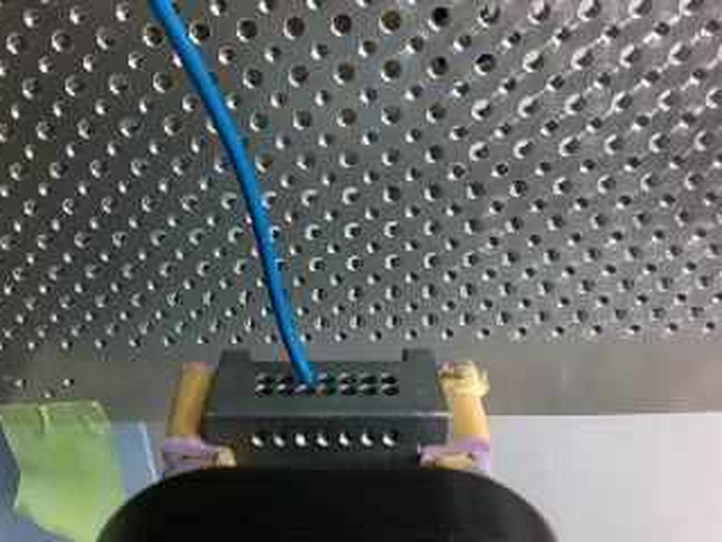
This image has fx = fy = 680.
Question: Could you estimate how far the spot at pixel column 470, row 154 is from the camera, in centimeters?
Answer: 32.0 centimeters.

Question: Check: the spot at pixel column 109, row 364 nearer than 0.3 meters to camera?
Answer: No.

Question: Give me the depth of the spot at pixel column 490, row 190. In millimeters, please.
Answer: 330 millimeters.

